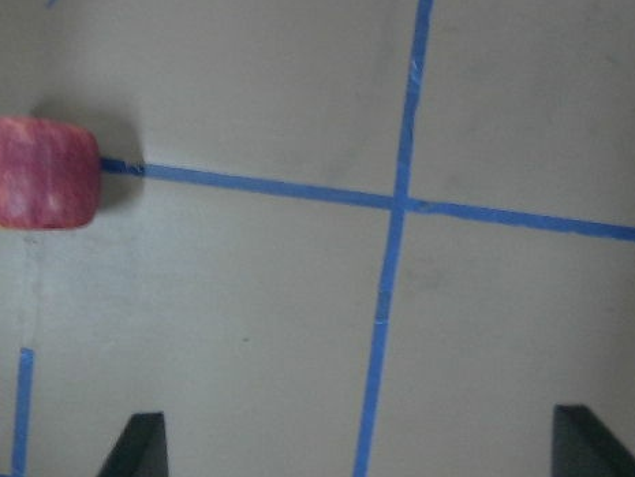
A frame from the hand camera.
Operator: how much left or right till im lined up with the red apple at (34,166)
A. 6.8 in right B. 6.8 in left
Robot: B
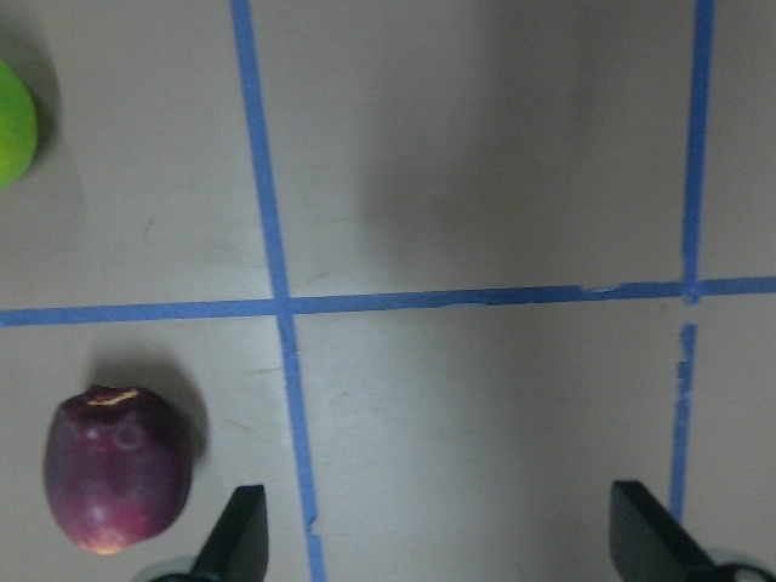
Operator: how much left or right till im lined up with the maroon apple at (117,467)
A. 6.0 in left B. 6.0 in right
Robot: A
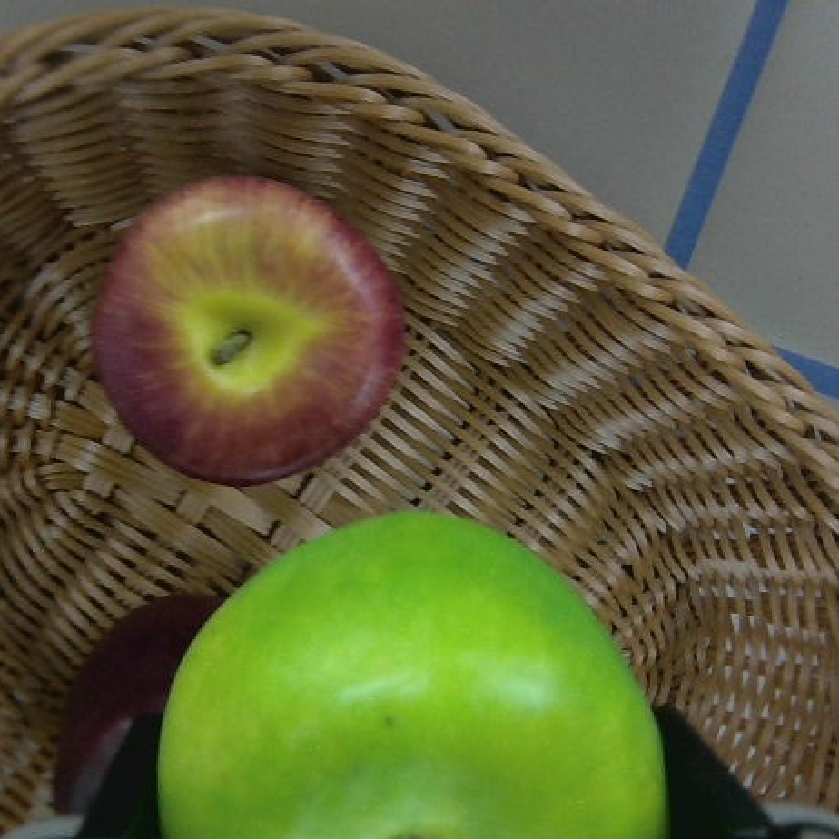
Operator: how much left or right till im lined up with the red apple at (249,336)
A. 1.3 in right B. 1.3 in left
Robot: B
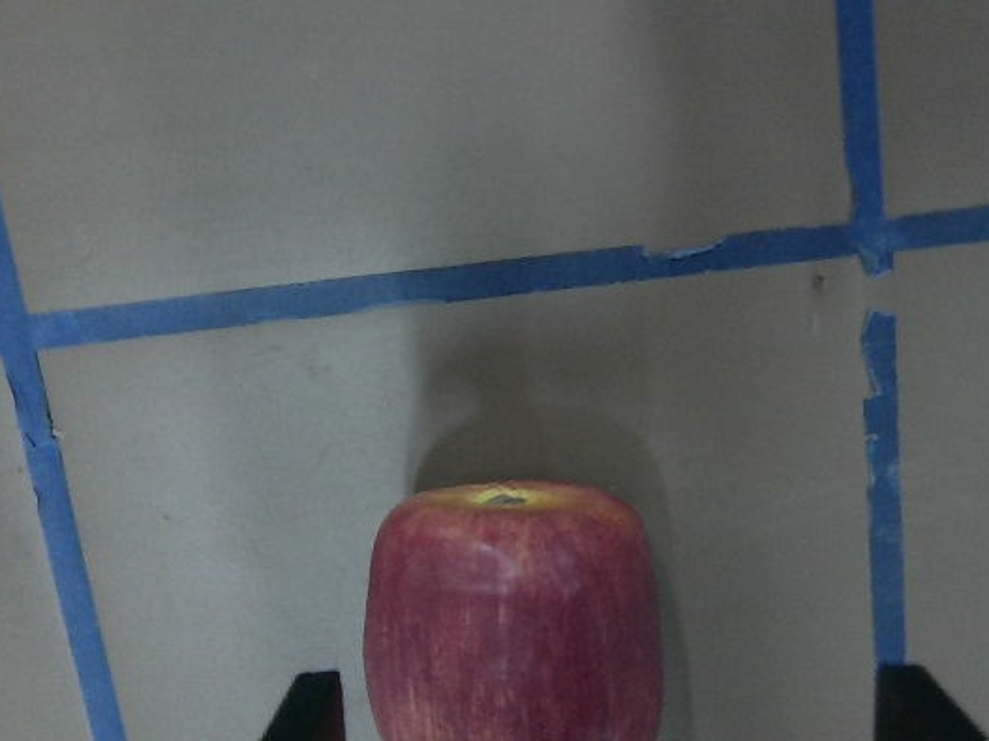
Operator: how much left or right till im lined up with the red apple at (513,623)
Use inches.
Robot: 0.7 in left.
